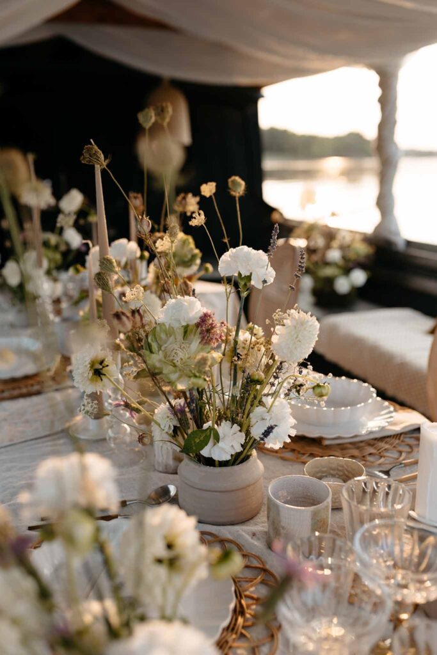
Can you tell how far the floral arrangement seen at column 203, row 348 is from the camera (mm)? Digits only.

1096

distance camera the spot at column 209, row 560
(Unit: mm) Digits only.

844

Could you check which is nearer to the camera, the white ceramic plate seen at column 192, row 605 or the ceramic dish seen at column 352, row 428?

white ceramic plate

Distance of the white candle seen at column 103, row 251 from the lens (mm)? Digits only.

1371

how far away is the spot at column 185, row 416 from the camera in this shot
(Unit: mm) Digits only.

1162

